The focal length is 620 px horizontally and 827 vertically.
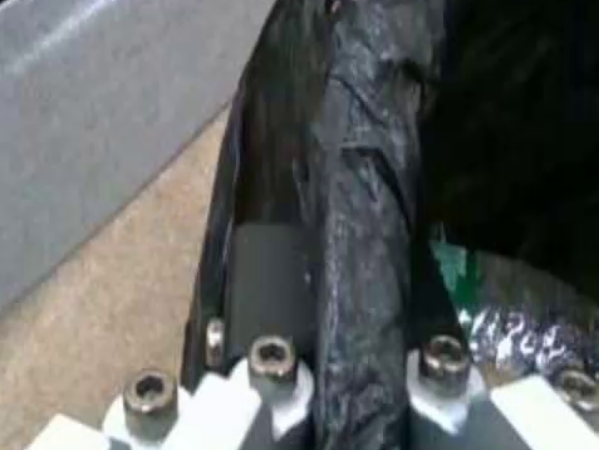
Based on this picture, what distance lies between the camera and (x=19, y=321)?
50.4 centimetres

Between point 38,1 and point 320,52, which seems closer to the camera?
point 320,52

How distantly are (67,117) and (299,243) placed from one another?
1.275 ft

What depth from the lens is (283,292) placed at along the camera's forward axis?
0.348 feet

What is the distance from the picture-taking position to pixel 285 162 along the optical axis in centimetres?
12.3

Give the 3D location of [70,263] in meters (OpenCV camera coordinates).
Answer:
(-0.203, 0.025, 0.532)

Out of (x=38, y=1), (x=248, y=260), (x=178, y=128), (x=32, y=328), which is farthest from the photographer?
(x=178, y=128)

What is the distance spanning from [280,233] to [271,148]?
0.022 meters

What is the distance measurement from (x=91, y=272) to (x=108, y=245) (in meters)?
0.025

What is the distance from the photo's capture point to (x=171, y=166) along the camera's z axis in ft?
1.928

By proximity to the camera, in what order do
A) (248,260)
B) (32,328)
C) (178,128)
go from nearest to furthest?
(248,260)
(32,328)
(178,128)

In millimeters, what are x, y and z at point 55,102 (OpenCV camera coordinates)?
(-179, -67, 438)

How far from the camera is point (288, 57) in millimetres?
128

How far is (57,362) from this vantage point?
492 millimetres

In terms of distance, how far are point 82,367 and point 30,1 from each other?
21.9cm

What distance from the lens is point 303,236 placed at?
11.2 centimetres

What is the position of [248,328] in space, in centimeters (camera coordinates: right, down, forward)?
(-0.9, 1.3, 10.2)

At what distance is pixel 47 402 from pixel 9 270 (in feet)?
0.281

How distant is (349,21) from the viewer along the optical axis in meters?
0.111

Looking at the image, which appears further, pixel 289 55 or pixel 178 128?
pixel 178 128

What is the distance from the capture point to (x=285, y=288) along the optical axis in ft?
0.350

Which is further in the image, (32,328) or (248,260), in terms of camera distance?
(32,328)

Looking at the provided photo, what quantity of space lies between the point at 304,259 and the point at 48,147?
15.61 inches
